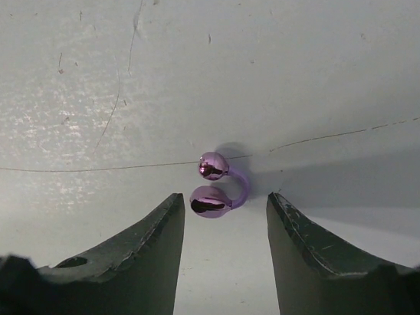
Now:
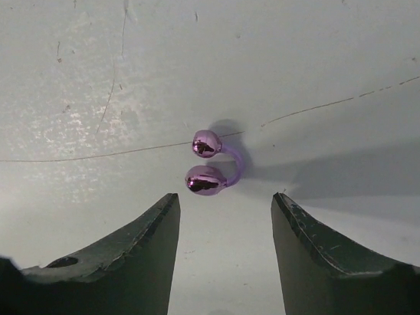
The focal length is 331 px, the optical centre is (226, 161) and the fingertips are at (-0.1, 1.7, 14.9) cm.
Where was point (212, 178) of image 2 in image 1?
[217, 200]
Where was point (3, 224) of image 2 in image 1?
out of view
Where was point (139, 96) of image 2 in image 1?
[143, 113]
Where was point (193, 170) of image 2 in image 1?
[197, 191]
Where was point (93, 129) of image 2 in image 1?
[93, 143]
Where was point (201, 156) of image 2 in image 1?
[207, 179]
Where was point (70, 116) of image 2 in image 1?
[69, 128]
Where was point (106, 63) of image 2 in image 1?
[110, 78]
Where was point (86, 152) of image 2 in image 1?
[85, 165]
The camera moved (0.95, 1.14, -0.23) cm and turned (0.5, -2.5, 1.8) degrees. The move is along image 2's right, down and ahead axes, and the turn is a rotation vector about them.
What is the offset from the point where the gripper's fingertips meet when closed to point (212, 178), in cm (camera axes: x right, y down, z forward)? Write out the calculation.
Same point in image 1: (217, 200)
Lens distortion: small
Corrected for the turn = (217, 200) rotated by (-0.5, 2.5, -1.8) degrees = (233, 203)
Shift in y = 203 − 178 = 25 px
Pixels from centre = 203 − 161 = 42 px
Depth = (focal length × move down − pixels from centre × move ahead) ÷ shift = (331 × 1.14 − 42 × (-0.23)) ÷ 25 = (377.34 − (-9.66)) ÷ 25 = 387 ÷ 25 = 15.5 cm
Right of the camera = (x − centre x) × depth ÷ focal length = (212 − 226) × 15.5 ÷ 331 = -0.7 cm
Down from the camera = (y − centre y) × depth ÷ focal length = (178 − 161) × 15.5 ÷ 331 = 0.8 cm
Offset = (right, down, depth) − fingertips = (-0.7, 0.8, 15.5) − (-0.1, 1.7, 14.9) = (-0.6, -0.9, 0.6) cm
Between the fingers? maybe
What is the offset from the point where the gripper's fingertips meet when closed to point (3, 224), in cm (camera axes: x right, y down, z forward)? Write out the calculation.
Same point in image 1: out of view, so can't triangulate
Depth ≈ 26.3 cm
Right of the camera ≈ -18.0 cm
Down from the camera ≈ 5.0 cm
Offset = (right, down, depth) − fingertips = (-18.0, 5.0, 26.3) − (-0.1, 1.7, 14.9) = (-17.9, 3.3, 11.4) cm
Between the fingers? no
